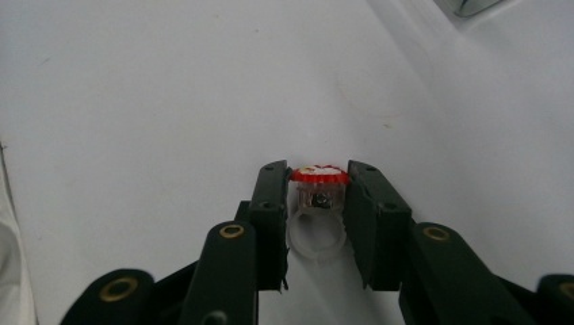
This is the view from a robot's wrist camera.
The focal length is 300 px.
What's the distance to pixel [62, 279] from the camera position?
I'd estimate 4.7 inches.

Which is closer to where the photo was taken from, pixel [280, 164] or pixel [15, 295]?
Pretty sure it's pixel [280, 164].

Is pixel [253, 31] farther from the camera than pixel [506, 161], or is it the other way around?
Pixel [253, 31].

